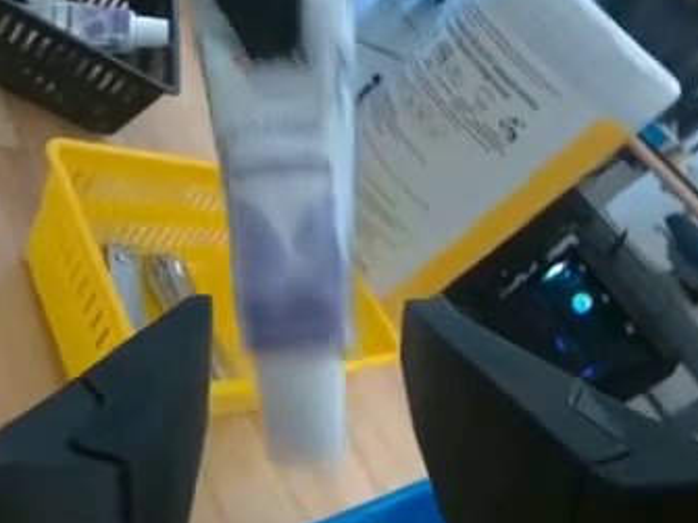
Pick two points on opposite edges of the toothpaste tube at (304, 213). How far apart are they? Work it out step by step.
True size ≈ 2.4 cm
Opposite edges: (230, 224), (352, 207)
Size in the image = √((352 - 230)² + (224 - 207)²) = 123 px
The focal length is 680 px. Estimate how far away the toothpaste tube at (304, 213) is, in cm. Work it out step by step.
Depth = focal length × true size / size in the image = 680 × 2.4 / 123 = 13.3 cm
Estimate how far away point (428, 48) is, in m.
0.333
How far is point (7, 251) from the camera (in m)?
0.284
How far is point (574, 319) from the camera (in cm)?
228.6
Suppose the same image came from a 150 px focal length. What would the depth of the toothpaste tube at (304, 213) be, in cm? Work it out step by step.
Depth = focal length × true size / size in the image = 150 × 2.4 / 123 = 2.9 cm
